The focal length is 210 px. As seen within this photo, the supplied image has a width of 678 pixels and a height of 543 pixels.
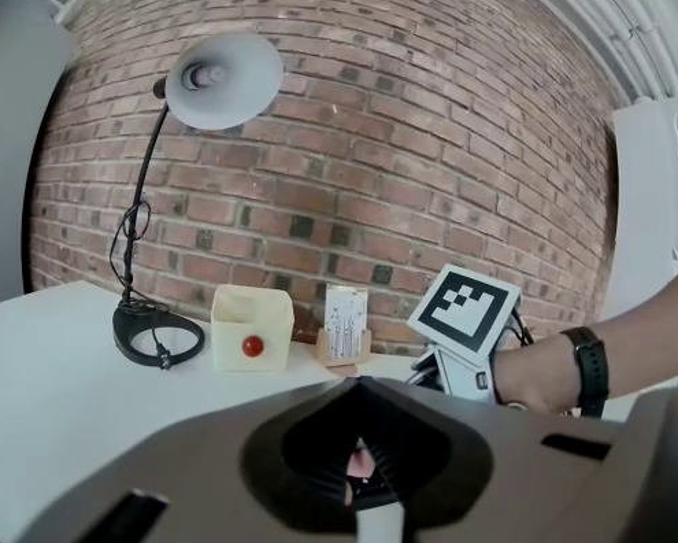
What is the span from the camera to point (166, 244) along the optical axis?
37.2 cm

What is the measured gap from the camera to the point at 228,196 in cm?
37.1

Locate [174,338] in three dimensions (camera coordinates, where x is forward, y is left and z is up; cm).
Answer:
(30.7, 29.2, -11.4)

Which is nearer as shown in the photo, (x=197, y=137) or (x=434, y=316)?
(x=434, y=316)

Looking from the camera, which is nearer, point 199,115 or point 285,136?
point 199,115

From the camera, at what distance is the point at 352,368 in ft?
1.166

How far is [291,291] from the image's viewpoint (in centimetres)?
40.9

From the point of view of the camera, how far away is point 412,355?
454 millimetres

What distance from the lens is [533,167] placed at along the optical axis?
0.403m

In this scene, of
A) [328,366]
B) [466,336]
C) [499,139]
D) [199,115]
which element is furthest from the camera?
[499,139]

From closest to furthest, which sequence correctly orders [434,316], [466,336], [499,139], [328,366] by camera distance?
[466,336], [434,316], [328,366], [499,139]

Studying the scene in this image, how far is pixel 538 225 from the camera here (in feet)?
1.411

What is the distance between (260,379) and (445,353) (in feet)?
0.860

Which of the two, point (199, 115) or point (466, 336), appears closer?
point (466, 336)

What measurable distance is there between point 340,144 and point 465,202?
0.298 meters

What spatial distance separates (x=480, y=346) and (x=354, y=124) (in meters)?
0.433

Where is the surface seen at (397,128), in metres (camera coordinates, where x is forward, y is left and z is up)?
(0.372, -0.117, 0.300)

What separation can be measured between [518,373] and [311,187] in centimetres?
40.3

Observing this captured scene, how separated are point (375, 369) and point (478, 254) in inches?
13.95

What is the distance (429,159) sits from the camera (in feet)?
1.268

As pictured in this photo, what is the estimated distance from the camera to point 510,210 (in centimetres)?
41.7

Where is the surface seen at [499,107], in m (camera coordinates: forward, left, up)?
(0.371, -0.412, 0.442)

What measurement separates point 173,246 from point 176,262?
0.114 feet
